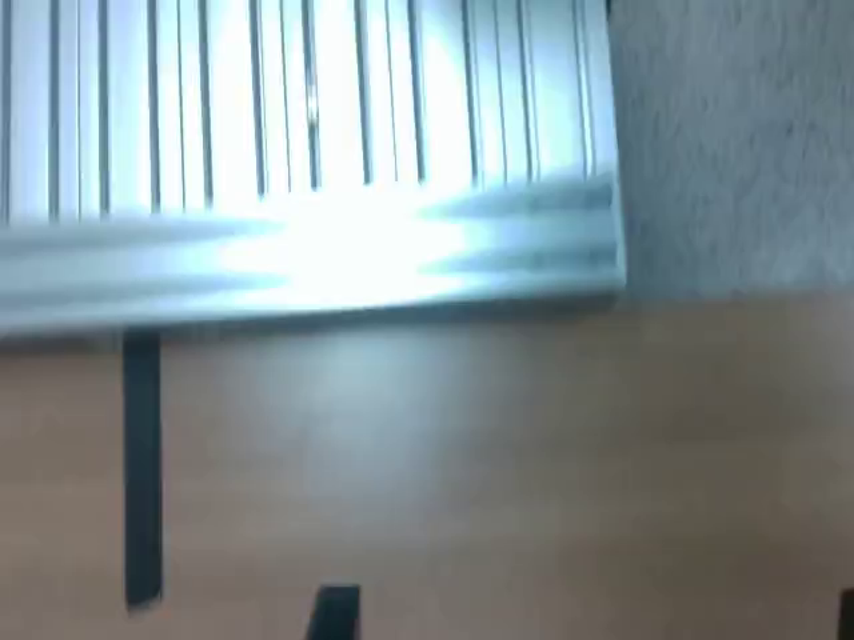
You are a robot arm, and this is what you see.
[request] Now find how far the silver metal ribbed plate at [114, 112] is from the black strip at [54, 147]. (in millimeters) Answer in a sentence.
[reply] I'd say 40 millimeters.
